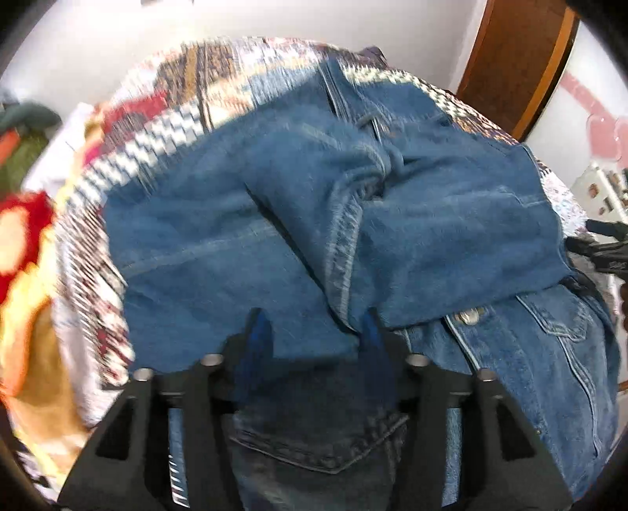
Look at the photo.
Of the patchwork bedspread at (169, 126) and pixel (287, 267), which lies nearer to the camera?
pixel (287, 267)
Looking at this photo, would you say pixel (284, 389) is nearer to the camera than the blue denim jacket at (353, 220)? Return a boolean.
True
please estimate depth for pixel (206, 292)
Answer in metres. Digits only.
0.15
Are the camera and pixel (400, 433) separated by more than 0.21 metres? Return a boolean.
False
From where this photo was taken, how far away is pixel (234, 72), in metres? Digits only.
0.36
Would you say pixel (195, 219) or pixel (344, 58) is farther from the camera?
pixel (344, 58)
